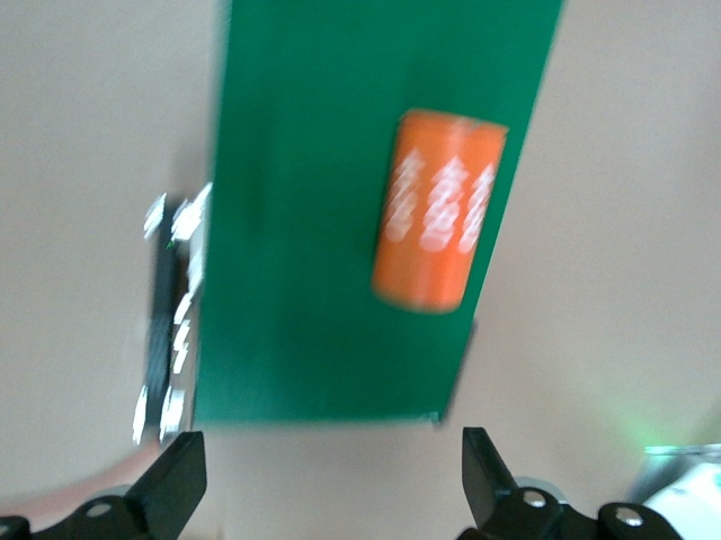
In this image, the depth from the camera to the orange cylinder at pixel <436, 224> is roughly 8 inches.
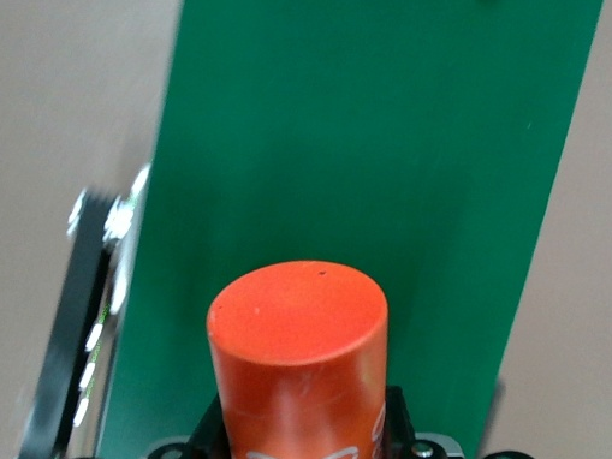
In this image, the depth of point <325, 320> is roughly 4 inches.
